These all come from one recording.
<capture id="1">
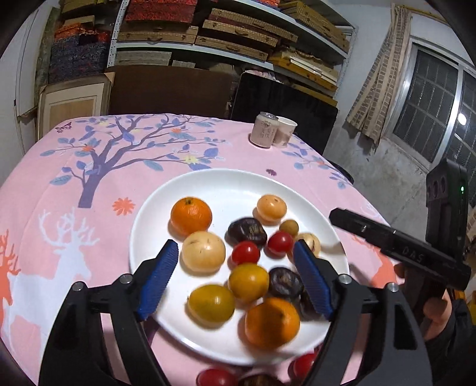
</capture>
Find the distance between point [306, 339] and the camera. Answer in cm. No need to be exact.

12 centimeters

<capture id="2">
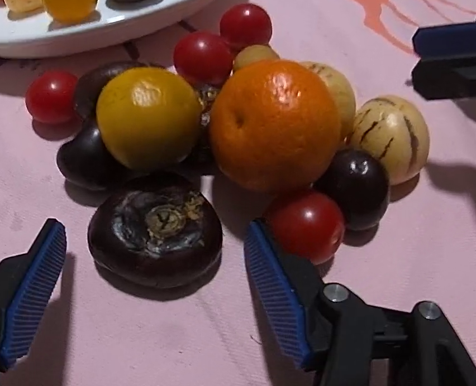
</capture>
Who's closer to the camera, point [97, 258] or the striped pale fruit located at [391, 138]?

point [97, 258]

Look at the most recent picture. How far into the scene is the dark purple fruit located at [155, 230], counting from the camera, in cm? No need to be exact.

11 centimeters

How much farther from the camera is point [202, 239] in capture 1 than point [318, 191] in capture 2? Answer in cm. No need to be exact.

5 centimeters

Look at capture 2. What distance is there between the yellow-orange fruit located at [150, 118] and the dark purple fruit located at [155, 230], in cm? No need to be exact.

4 centimeters

